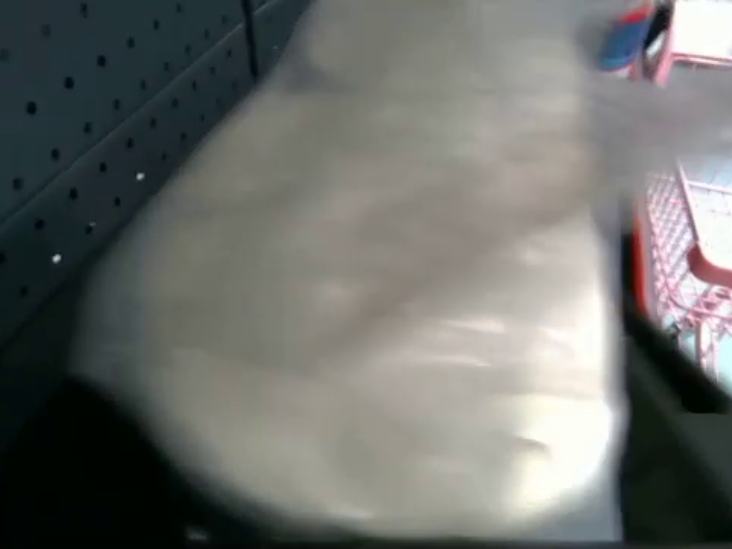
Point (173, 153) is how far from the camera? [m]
It's 0.342 m away.

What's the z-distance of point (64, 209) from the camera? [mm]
Close to 263 mm.

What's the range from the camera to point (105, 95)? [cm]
Maybe 27.6 cm.

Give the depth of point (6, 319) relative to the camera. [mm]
Close to 240 mm.

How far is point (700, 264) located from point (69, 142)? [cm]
The distance is about 65.0 cm.

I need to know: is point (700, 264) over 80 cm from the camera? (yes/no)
no

